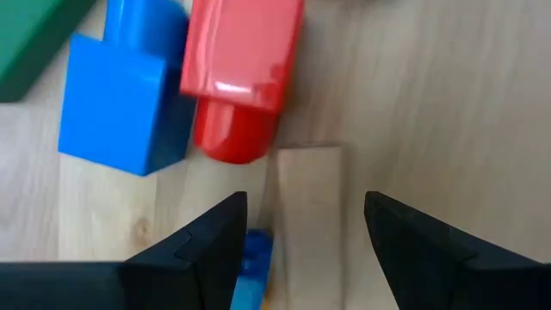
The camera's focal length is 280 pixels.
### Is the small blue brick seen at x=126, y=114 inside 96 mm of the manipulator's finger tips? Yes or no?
Yes.

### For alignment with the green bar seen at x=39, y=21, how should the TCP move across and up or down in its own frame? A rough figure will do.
Left by 100 mm; up by 68 mm.

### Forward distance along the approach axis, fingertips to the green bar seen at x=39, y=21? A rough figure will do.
19 mm.

